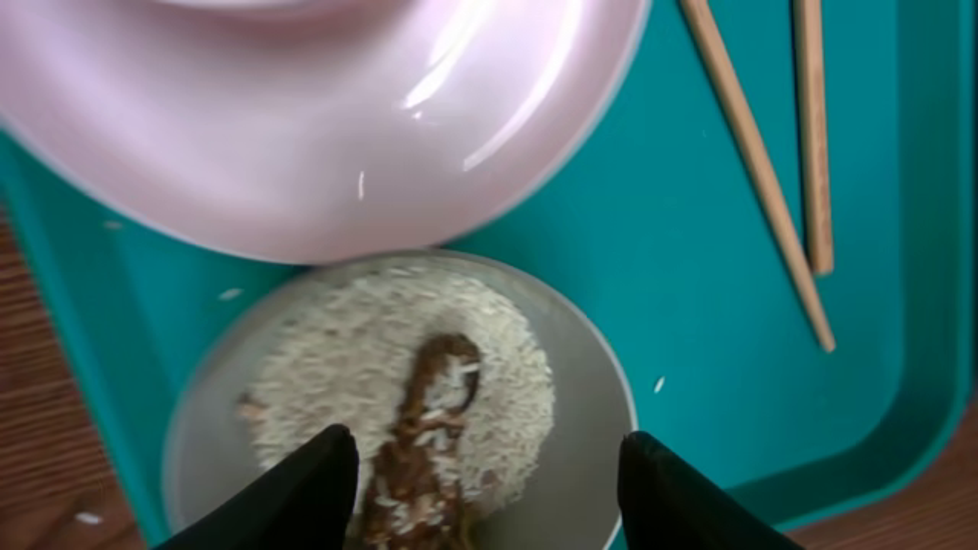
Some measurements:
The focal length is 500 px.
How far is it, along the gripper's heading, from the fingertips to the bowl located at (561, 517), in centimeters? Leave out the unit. 3.6
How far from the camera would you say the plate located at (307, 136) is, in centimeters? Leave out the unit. 14.5
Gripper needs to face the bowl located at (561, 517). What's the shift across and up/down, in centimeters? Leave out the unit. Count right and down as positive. (2.3, 6.4)
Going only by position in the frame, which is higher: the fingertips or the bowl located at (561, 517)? the fingertips
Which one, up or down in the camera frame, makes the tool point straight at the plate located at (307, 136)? up
